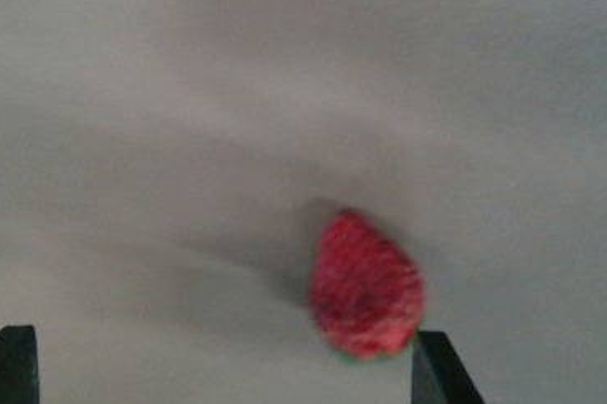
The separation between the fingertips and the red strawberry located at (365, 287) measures 37 millimeters.
